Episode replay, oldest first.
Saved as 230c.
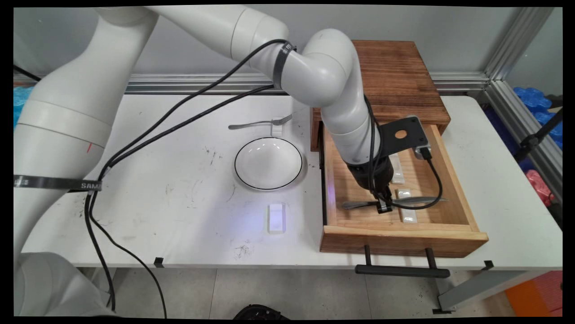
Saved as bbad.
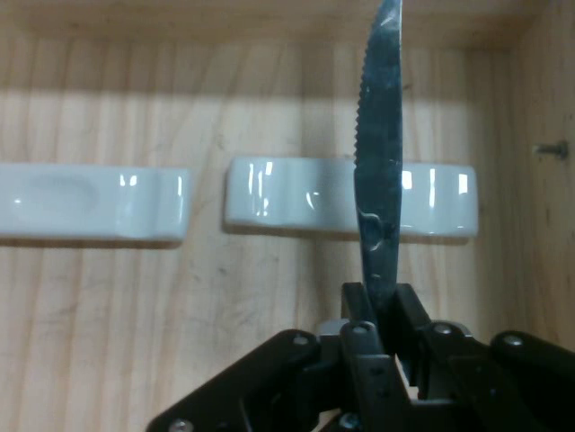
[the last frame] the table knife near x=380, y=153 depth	17.3 cm
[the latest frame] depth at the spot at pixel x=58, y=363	23.9 cm
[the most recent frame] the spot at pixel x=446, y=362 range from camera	11.8 cm
